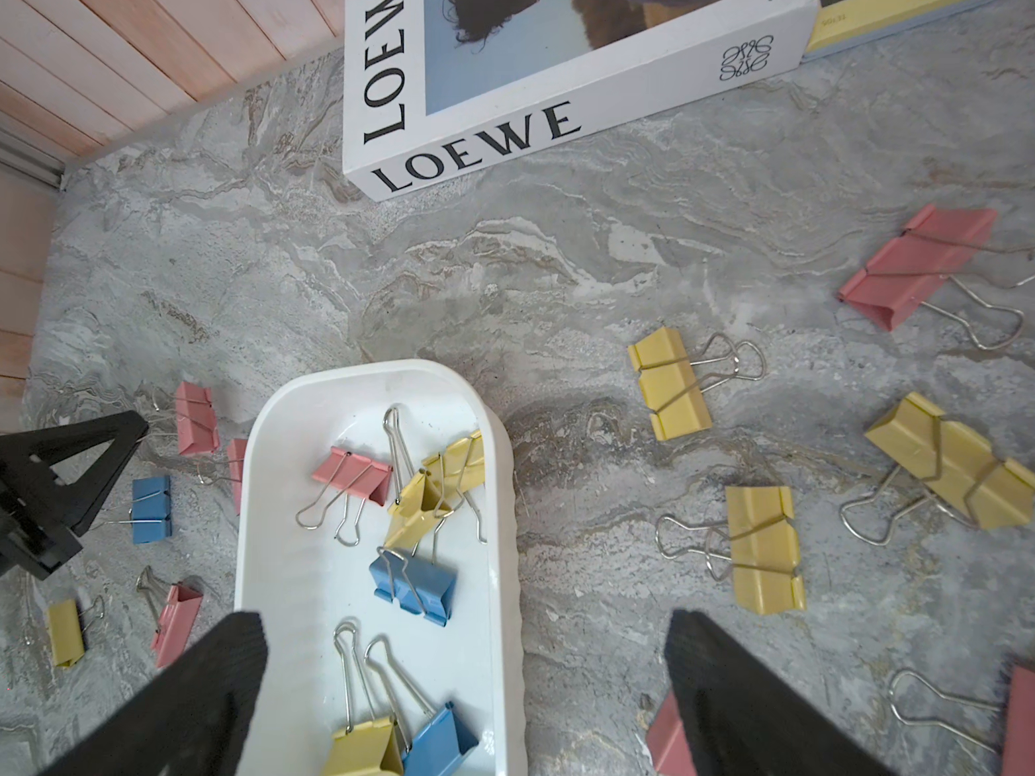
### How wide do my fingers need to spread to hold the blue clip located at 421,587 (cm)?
3.1 centimetres

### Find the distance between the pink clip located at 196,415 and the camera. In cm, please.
36.4 centimetres

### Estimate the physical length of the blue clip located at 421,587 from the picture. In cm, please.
5.3 centimetres

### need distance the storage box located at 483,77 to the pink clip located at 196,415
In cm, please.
31.9 centimetres

